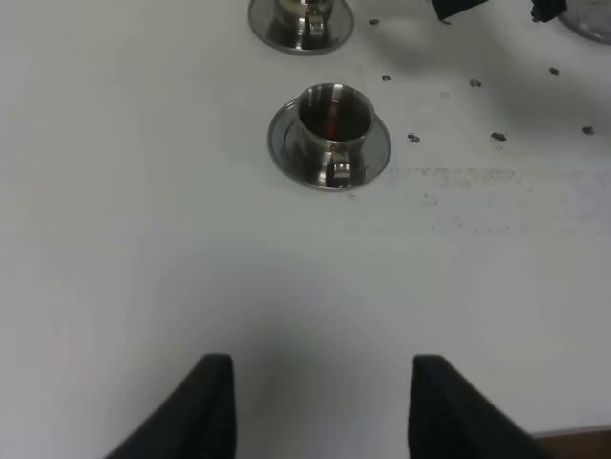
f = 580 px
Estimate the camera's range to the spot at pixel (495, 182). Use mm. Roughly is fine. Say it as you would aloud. four hundred forty-seven millimetres
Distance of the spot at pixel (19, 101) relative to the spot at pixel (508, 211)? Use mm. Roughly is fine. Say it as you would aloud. three hundred seventy-eight millimetres
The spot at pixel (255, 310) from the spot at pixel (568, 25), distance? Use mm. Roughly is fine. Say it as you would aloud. four hundred twenty-one millimetres
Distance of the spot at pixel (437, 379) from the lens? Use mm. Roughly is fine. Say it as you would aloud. one hundred seven millimetres
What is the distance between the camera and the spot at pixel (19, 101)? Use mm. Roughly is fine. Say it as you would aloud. four hundred forty-four millimetres
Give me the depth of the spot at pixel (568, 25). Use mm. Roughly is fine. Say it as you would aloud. five hundred sixty millimetres
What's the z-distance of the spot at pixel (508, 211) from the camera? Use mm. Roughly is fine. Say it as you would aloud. four hundred thirty-three millimetres
